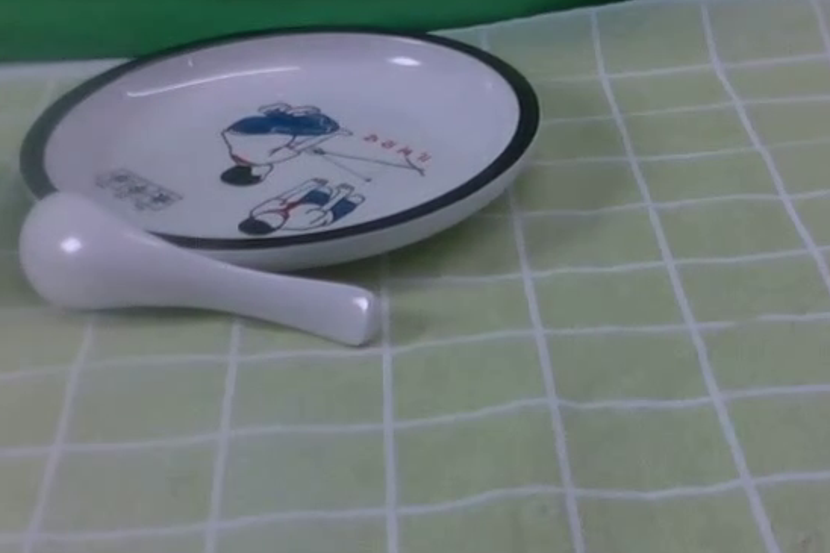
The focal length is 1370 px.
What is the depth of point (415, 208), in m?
0.453
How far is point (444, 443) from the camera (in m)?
0.391
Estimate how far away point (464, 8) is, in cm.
62.4
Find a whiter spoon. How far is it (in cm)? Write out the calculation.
Location: (99, 265)
Opposite edges: (19, 234), (356, 346)
Span in pixels = sqrt((356 - 19)**2 + (346 - 234)**2) = 355 px
Actual span ~ 12.0 cm
Depth = focal length * actual span / span in pixels = 1370 * 12.0 / 355 = 46.3 cm
